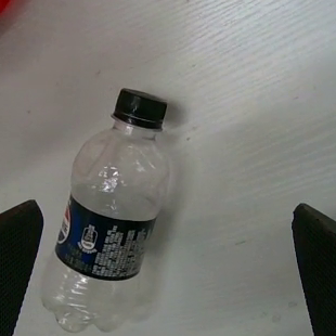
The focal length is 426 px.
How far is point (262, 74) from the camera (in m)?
0.26
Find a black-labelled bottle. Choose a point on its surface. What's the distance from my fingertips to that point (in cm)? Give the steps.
Where the fingertips would meet: pixel (166, 212), depth ≈ 14.9 cm
Black-labelled bottle: pixel (108, 234), depth ≈ 24.7 cm
Forward = object depth - fingertip depth = 24.7 - 14.9 = 9.8 cm
Right of the fingertips ≈ -3.8 cm
Down from the fingertips ≈ 2.4 cm
Total distance = √(forward² + right² + down²) = √(9.8² + (-3.8)² + 2.4²) = 10.8 cm
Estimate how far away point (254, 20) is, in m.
0.25
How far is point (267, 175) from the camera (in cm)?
26.5
